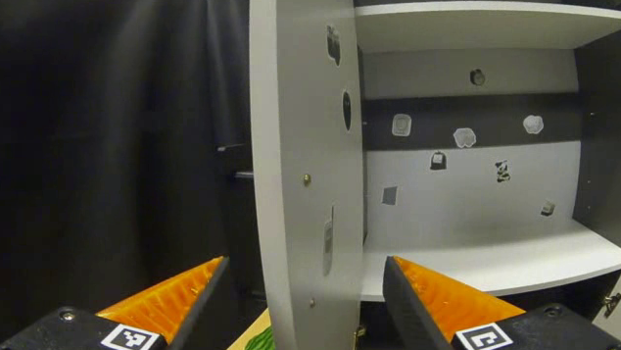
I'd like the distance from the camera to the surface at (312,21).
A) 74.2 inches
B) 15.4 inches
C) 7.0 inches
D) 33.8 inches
C
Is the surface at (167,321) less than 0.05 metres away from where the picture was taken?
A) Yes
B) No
B
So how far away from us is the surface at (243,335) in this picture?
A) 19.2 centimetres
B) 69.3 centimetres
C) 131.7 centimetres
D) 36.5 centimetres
B
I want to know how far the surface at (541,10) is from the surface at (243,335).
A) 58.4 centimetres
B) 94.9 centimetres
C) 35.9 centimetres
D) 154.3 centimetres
B
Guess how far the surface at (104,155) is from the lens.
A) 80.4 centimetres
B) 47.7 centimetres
B
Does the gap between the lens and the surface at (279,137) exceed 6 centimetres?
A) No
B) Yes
B
